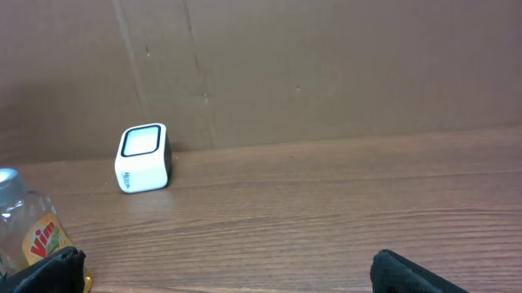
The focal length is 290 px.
Tell me the along-axis distance from the gripper's tips to the bottle seen at [25, 229]. Give it in inches. Roughly is fine.
6 inches
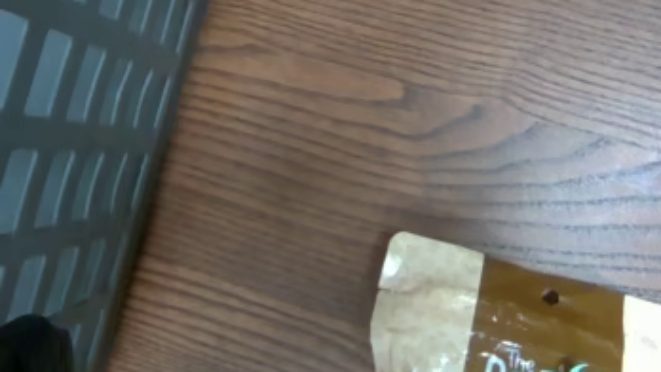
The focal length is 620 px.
Tell me the along-axis distance from the gripper's tips to the beige pouch. Give it in inches. Roughly is fine.
5 inches
